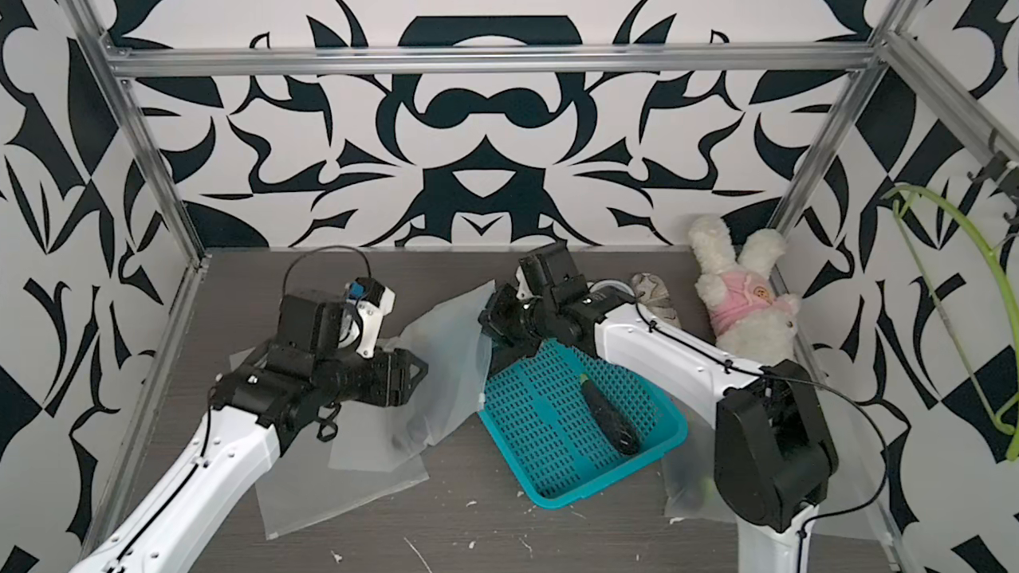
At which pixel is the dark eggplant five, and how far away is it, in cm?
(619, 429), 93.1 cm
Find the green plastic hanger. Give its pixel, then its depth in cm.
(1016, 417), 67.9 cm
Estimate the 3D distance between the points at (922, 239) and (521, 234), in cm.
65.6
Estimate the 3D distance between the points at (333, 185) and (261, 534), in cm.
62.6
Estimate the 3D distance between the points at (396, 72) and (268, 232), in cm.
43.7
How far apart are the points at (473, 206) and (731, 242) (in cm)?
48.2
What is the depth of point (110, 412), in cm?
97.7
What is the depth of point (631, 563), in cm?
84.8
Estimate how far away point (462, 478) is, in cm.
92.0
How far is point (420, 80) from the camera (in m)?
0.986
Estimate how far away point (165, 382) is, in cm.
105.2
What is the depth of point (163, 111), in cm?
102.1
